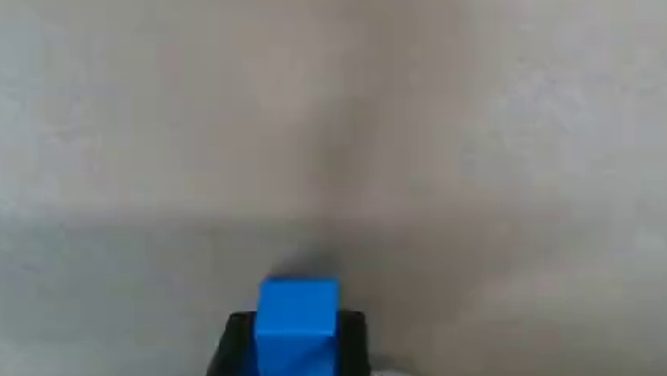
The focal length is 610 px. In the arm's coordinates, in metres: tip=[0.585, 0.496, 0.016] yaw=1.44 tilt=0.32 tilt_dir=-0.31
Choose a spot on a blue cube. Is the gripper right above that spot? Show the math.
Blue cube: at (295, 356)
Where the gripper would land: (301, 338)
Error right in the picture ≈ 0.001 m
Error up in the picture ≈ 0.008 m, ignoring height (the point only appears below the landing spot because of the viewpoint)
Picture right, in the arm's axes = (cos(yaw), sin(yaw)) = (cos(1.44), sin(1.44)) = (0.130, 0.991)
Picture up, in the arm's axes = (-sin(yaw), cos(yaw)) = (-0.991, 0.130)
Move = error right × picture right + error up × picture up = 0.001 × (0.130, 0.991) + 0.008 × (-0.991, 0.130) = (-0.008, 0.002) m
Target = tip + move = (0.585, 0.496) + (-0.008, 0.002) = (0.577, 0.498) m
Length of the move = √((-0.008)² + 0.002²) = 0.008 m
Lined up (within 0.02 m)? 0.008 < 0.02, so yes
